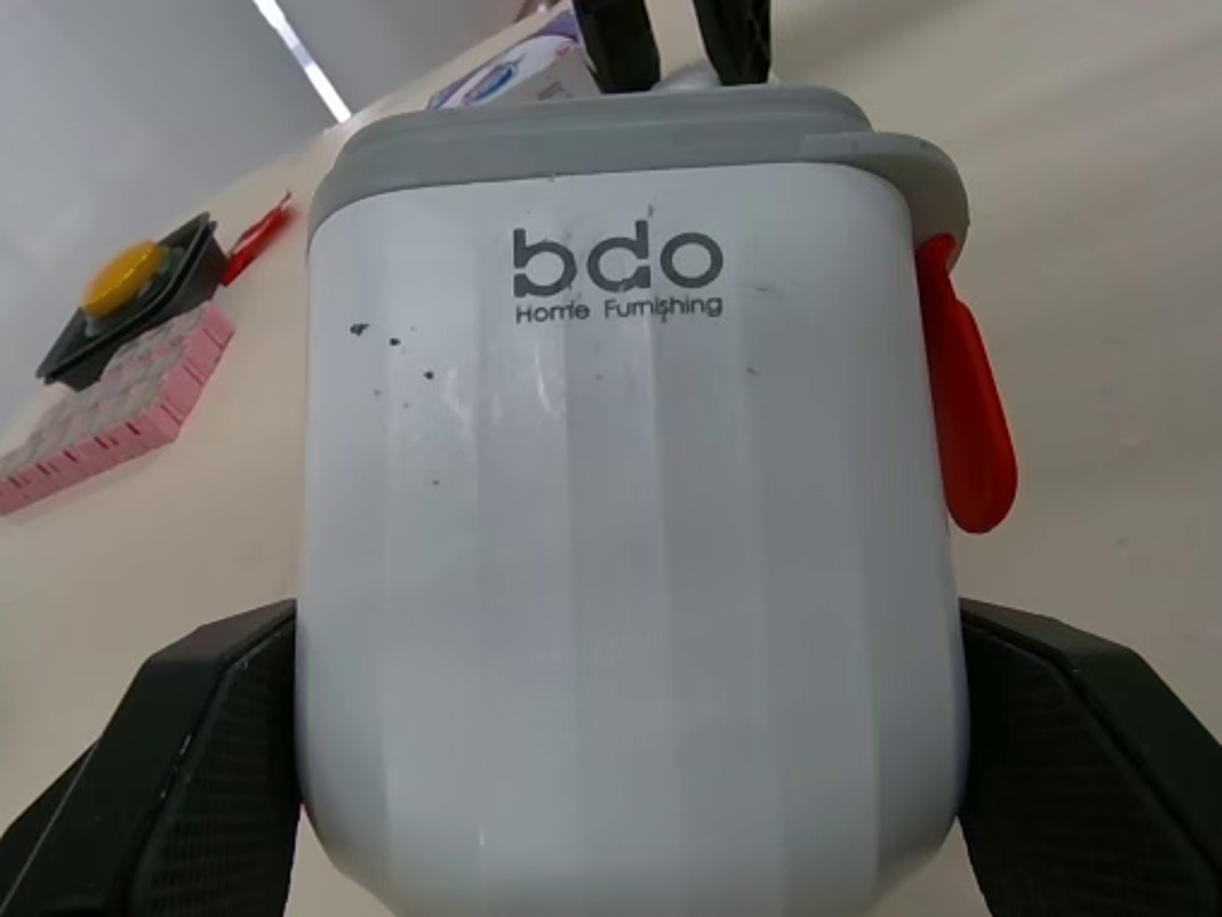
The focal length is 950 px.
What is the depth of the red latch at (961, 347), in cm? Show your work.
Real span ≈ 3.1 cm
Opposite edges: (946, 237), (988, 529)
Span in the image = sqrt((988 - 946)^2 + (529 - 237)^2) = 295 px
Distance from the camera = focal length * real span / span in the image = 950 * 3.1 / 295 = 10.0 cm
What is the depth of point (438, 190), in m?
0.091
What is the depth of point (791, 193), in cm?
8.7
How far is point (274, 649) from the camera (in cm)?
8.8
